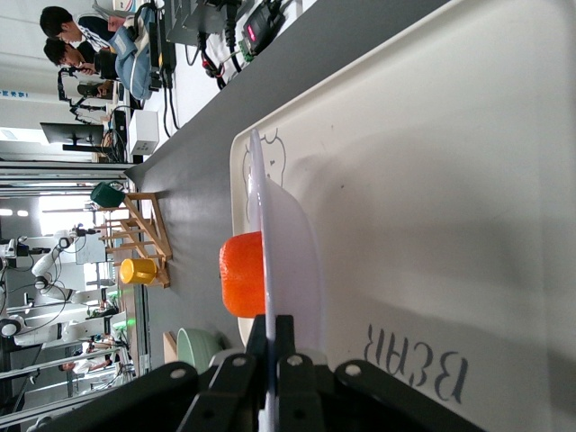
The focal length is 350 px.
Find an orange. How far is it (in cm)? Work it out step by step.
Pixel: (242, 274)
Edge pixels: (239, 235), (245, 318)
Size in the image = √((245 - 239)² + (318 - 235)²) = 83 px
True size ≈ 5.1 cm
Depth = focal length · true size / size in the image = 350 · 5.1 / 83 = 21.5 cm
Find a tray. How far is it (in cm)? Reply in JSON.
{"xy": [432, 162], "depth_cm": 19.8}
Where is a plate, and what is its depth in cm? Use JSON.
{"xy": [280, 243], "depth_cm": 14.8}
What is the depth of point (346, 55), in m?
0.26
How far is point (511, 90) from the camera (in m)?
0.16
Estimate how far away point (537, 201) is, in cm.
15.2
